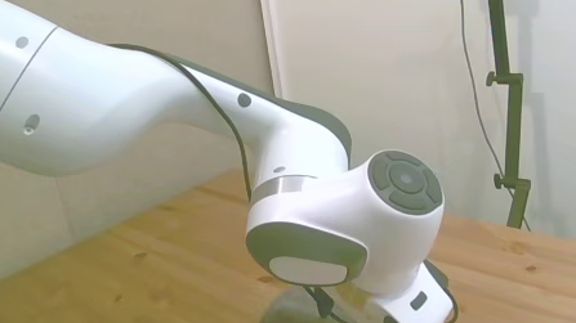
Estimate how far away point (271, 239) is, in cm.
43.6
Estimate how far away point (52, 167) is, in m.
0.366
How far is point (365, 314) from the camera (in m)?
0.573
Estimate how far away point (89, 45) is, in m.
0.385
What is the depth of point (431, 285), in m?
0.526
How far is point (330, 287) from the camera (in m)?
0.605
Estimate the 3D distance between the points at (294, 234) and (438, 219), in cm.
12.5
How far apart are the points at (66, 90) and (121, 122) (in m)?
0.046
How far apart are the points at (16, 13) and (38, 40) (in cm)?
2.8
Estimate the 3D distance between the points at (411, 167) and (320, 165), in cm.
8.7
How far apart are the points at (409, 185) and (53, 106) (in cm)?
28.0
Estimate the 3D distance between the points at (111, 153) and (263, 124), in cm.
16.2
